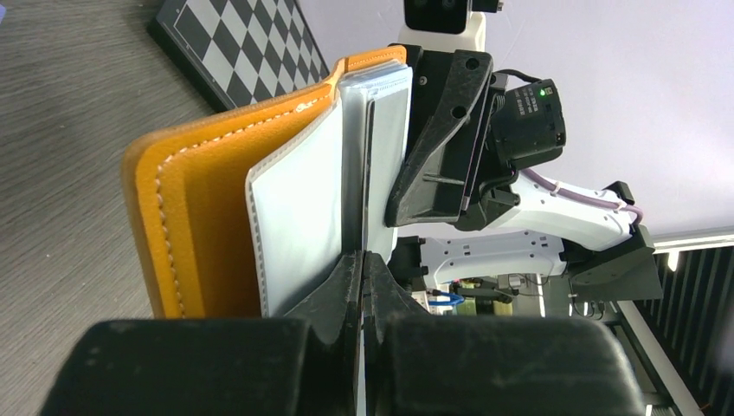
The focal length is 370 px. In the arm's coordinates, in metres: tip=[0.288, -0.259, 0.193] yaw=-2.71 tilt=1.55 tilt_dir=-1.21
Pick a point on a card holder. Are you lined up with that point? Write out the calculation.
Card holder: pixel (187, 164)
Spot straight below the gripper: (42, 310)
Gap right in the image ≈ -0.085 m (as if seen from straight overhead; perspective puts the point's pixel right of the landing spot)
Gap up in the image ≈ -0.024 m (as if seen from straight overhead; perspective puts the point's pixel above the landing spot)
Image right, in the arm's axes = (cos(yaw), sin(yaw)) = (cos(-2.71), sin(-2.71)) = (-0.908, -0.418)
Image up, in the arm's axes = (-sin(yaw), cos(yaw)) = (0.418, -0.908)
Move = gap right × image right + gap up × image up = -0.085 × (-0.908, -0.418) + (-0.024) × (0.418, -0.908) = (0.067, 0.057) m
Target = tip + move = (0.288, -0.259) + (0.067, 0.057) = (0.355, -0.202) m
Distance to move = √(0.067² + 0.057²) = 0.088 m
Lined up (within 0.02 m)? 0.088 ≥ 0.02, so no
